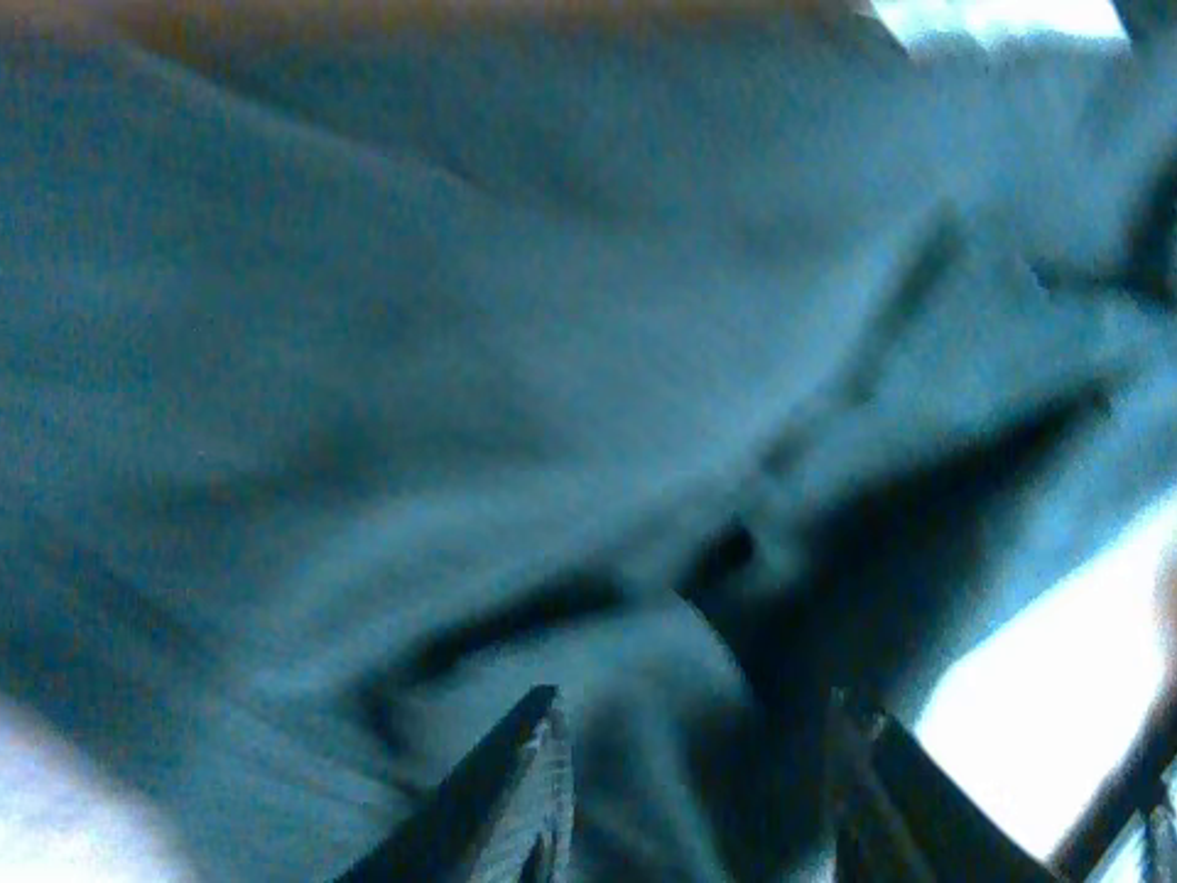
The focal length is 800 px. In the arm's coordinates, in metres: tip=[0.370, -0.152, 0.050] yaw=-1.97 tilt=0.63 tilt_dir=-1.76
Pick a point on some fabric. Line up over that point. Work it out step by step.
Fabric: pixel (621, 366)
Spot straight below the gripper: (498, 532)
Gap right in the image ≈ 0.026 m
Gap up in the image ≈ 0.028 m
Image right, in the arm's axes = (cos(yaw), sin(yaw)) = (cos(-1.97), sin(-1.97)) = (-0.389, -0.921)
Image up, in the arm's axes = (-sin(yaw), cos(yaw)) = (0.921, -0.389)
Move = gap right × image right + gap up × image up = 0.026 × (-0.389, -0.921) + 0.028 × (0.921, -0.389) = (0.016, -0.035) m
Target = tip + move = (0.370, -0.152) + (0.016, -0.035) = (0.386, -0.187) m
Length of the move = √(0.016² + (-0.035)²) = 0.038 m
Lined up already (within 0.02 m)? 0.038 ≥ 0.02, so no
